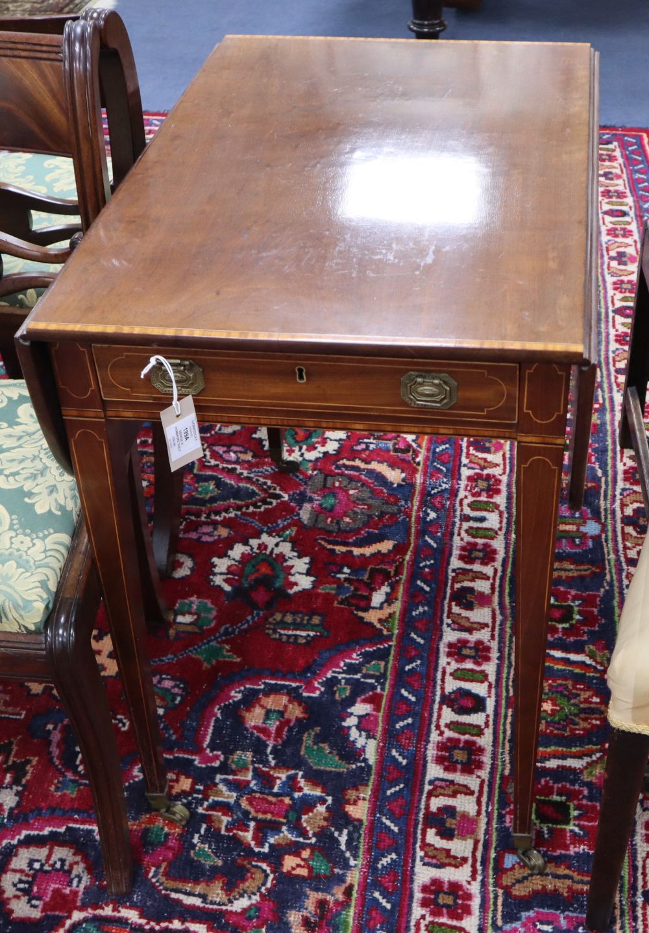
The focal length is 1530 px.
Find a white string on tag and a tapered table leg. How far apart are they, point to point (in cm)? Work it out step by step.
White string on tag: pixel (171, 377), depth ≈ 152.4 cm
Tapered table leg: pixel (534, 572), depth ≈ 158.7 cm
Difference in the image plane ≈ 41.9 cm
Depth difference = 158.7 − 152.4 = 6.3 cm
Distance = √(difference in the image plane² + depth difference²) = √(41.9² + 6.3²) = 42.4 cm
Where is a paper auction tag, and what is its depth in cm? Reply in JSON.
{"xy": [181, 433], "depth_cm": 154.8}
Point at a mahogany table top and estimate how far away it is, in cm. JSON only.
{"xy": [354, 204], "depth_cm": 169.6}
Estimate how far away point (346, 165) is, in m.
1.780
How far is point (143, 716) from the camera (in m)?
1.807
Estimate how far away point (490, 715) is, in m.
1.974
